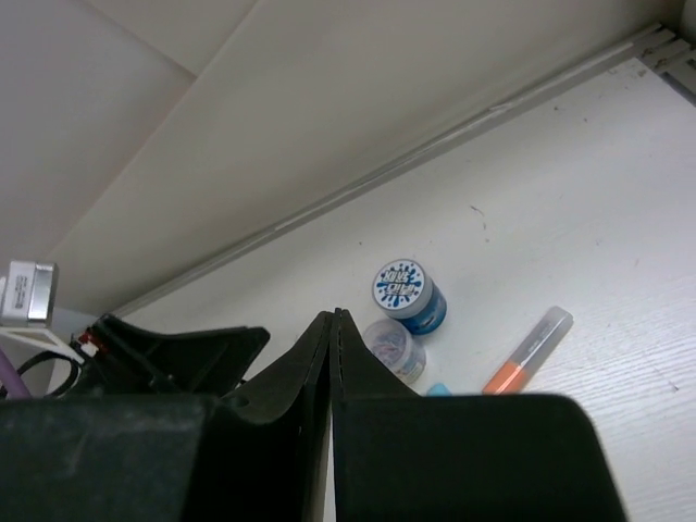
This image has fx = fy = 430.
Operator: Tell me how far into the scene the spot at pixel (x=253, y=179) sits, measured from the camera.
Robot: Its depth is about 25.9 in.
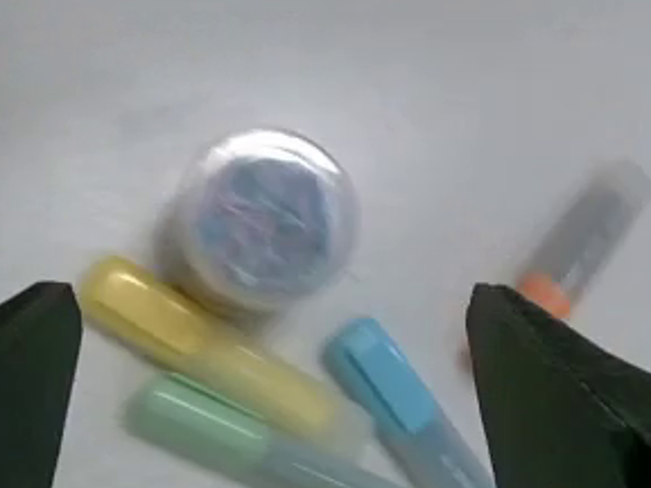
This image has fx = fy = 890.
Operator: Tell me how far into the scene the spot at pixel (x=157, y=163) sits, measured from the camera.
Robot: Its depth is about 13.1 in.
